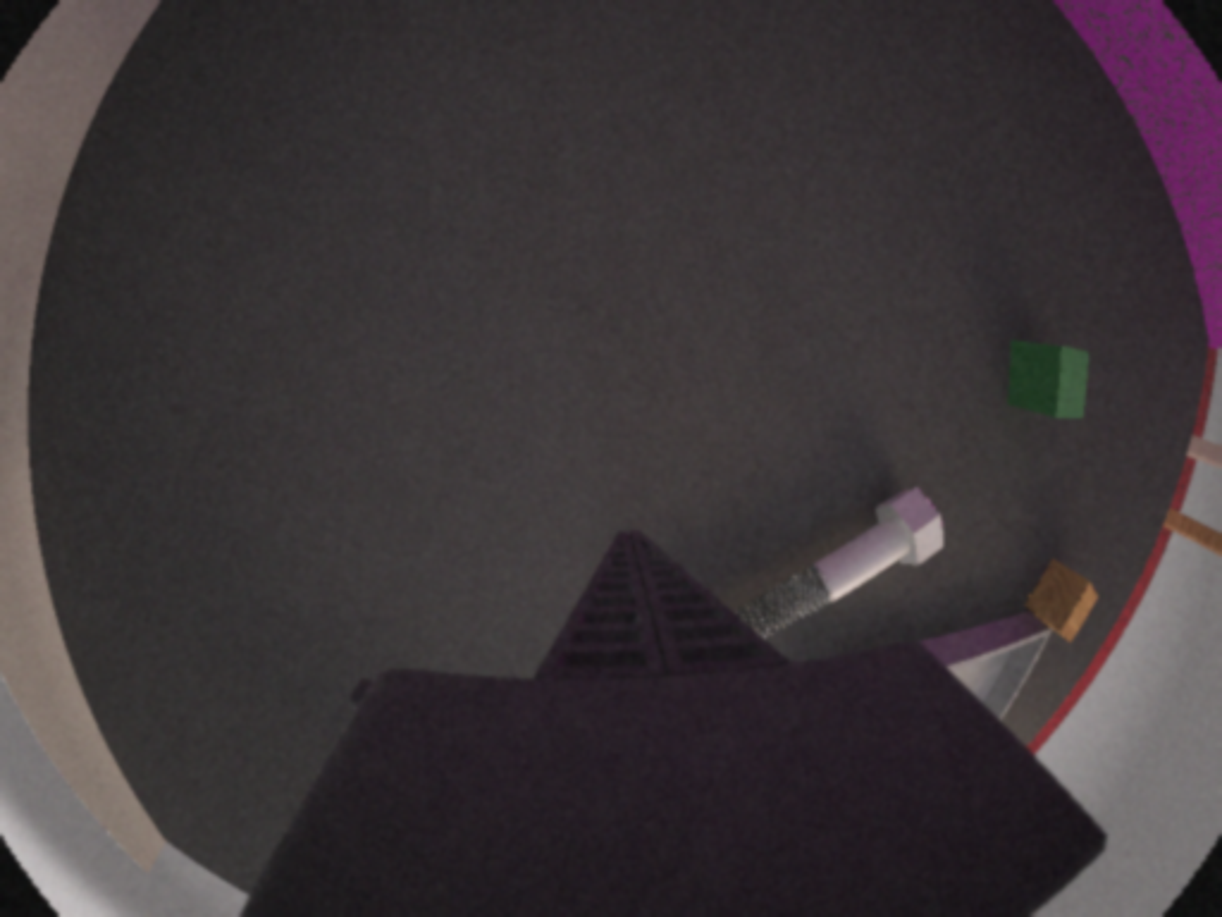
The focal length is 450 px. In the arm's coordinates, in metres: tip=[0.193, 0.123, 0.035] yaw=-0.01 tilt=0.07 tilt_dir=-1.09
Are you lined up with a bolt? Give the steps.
Bolt: pixel (853, 562)
Going straight down, the gripper lands at: (618, 497)
Gap right in the picture ≈ 0.100 m
Gap up in the picture ≈ -0.026 m
Picture right, in the arm's axes = (cos(yaw), sin(yaw)) = (cos(-0.01), sin(-0.01)) = (1.000, -0.010)
Picture up, in the arm's axes = (-sin(yaw), cos(yaw)) = (0.010, 1.000)
Move = gap right × picture right + gap up × picture up = 0.100 × (1.000, -0.010) + (-0.026) × (0.010, 1.000) = (0.100, -0.027) m
Goal = tip + move = (0.193, 0.123) + (0.100, -0.027) = (0.293, 0.096) m
Distance to move = √(0.100² + (-0.027)²) = 0.104 m
Lined up (within 0.02 m)? 0.104 ≥ 0.02, so no
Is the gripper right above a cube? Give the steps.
Cube: pixel (1048, 378)
Going straight down, the gripper lands at: (618, 497)
Gap right in the picture ≈ 0.220 m
Gap up in the picture ≈ 0.063 m
Picture right, in the arm's axes = (cos(yaw), sin(yaw)) = (cos(-0.01), sin(-0.01)) = (1.000, -0.010)
Picture up, in the arm's axes = (-sin(yaw), cos(yaw)) = (0.010, 1.000)
Move = gap right × picture right + gap up × picture up = 0.220 × (1.000, -0.010) + 0.063 × (0.010, 1.000) = (0.221, 0.061) m
Goal = tip + move = (0.193, 0.123) + (0.221, 0.061) = (0.414, 0.184) m
Distance to move = √(0.221² + 0.061²) = 0.229 m
Lined up (within 0.02 m)? 0.229 ≥ 0.02, so no
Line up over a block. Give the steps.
Block: pixel (1063, 600)
Going straight down, the gripper lands at: (618, 497)
Gap right in the picture ≈ 0.329 m
Gap up in the picture ≈ -0.089 m
Picture right, in the arm's axes = (cos(yaw), sin(yaw)) = (cos(-0.01), sin(-0.01)) = (1.000, -0.010)
Picture up, in the arm's axes = (-sin(yaw), cos(yaw)) = (0.010, 1.000)
Move = gap right × picture right + gap up × picture up = 0.329 × (1.000, -0.010) + (-0.089) × (0.010, 1.000) = (0.328, -0.092) m
Goal = tip + move = (0.193, 0.123) + (0.328, -0.092) = (0.521, 0.031) m
Distance to move = √(0.328² + (-0.092)²) = 0.341 m
Already lined up (within 0.02 m)? 0.341 ≥ 0.02, so no
